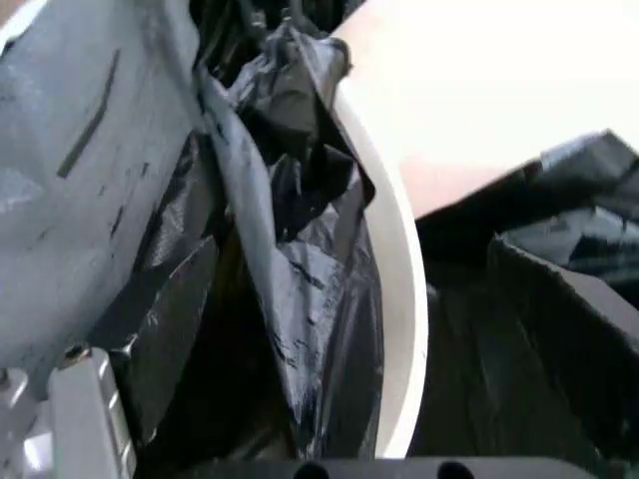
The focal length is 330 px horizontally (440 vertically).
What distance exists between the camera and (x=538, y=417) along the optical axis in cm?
32.7

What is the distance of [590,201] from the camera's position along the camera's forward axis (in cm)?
32.6

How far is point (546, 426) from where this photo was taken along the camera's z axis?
32.1 centimetres

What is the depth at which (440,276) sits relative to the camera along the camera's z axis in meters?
0.411

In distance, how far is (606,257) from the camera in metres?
0.306

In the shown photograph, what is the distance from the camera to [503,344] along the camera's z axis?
1.186 ft

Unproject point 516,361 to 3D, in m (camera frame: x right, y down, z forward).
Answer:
(0.219, 0.099, 0.350)

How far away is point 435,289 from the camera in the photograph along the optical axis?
41.5cm

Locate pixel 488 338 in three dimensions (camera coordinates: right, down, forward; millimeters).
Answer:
(200, 85, 373)

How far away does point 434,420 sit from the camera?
402 millimetres

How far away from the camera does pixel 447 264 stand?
402 millimetres

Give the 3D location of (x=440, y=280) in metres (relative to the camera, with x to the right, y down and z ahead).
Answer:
(0.158, 0.038, 0.412)
